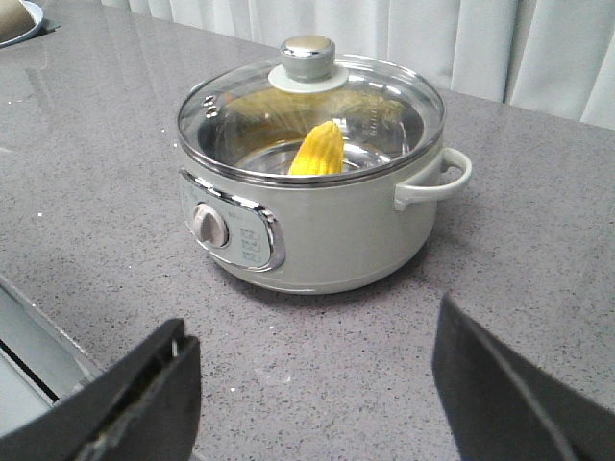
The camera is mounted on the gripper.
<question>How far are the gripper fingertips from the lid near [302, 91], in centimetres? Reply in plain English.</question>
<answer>Distance from the claw tips to the lid near [302, 91] is estimated at 30.5 cm.</answer>
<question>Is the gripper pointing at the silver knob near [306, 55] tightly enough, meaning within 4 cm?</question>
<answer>no</answer>
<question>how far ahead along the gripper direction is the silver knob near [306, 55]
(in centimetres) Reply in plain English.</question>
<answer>Counting only the direction the gripper points, the silver knob near [306, 55] is ahead of the jaw tips by 30.6 cm.</answer>
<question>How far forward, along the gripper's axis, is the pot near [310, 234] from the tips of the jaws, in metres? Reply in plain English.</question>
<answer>To be level with the pot near [310, 234], the gripper must still advance 0.238 m.</answer>
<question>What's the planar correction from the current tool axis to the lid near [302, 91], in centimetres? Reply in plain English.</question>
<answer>Aligning the claw with the lid near [302, 91] in the tool frame takes 0.7 cm to the left and 3.3 cm up.</answer>
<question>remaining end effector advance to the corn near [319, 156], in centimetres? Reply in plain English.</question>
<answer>Ignoring sideways offset, the corn near [319, 156] is ahead of the fingertips along the gripper's axis by 34.3 cm.</answer>
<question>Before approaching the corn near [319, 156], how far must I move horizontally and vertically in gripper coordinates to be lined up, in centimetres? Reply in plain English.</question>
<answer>In gripper coordinates, pointing the fingers straight at the corn near [319, 156] calls for a shift of 0.9 cm to the right and 3.0 cm down.</answer>
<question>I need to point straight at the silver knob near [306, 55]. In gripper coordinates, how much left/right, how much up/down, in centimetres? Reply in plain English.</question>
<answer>Aligning the claw with the silver knob near [306, 55] in the tool frame takes 0.4 cm to the left and 6.1 cm up.</answer>
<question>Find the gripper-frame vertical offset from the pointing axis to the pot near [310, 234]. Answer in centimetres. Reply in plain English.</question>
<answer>The up/down move of the end effector in its own frame that lines it up with the pot near [310, 234] is 6.8 cm down.</answer>
